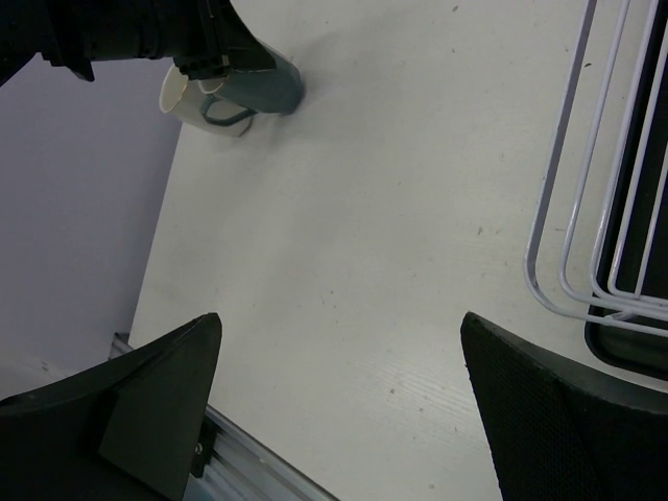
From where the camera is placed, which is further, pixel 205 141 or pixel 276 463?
pixel 205 141

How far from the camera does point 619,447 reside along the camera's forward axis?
0.062 metres

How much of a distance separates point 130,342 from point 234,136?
0.434 m

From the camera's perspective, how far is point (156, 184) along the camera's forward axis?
80.8 cm

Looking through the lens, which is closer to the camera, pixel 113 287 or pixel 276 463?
pixel 276 463

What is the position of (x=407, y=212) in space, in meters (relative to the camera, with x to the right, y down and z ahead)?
(0.062, -0.043, 0.393)

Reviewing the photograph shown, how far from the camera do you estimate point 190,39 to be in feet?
1.261

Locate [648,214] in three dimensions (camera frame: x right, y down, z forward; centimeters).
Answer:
(17.4, -2.4, 23.0)

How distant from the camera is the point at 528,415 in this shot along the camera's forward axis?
92 mm

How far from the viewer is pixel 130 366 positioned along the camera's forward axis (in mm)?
91

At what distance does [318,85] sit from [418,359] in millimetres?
364

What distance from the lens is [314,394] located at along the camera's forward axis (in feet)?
1.411

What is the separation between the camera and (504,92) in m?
0.349

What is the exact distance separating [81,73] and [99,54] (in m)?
0.022

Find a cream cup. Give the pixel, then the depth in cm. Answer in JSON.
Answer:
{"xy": [175, 96], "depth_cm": 54.4}

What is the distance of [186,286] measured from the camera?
655 mm

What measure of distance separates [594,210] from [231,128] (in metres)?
0.471

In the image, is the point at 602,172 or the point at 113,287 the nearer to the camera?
the point at 602,172
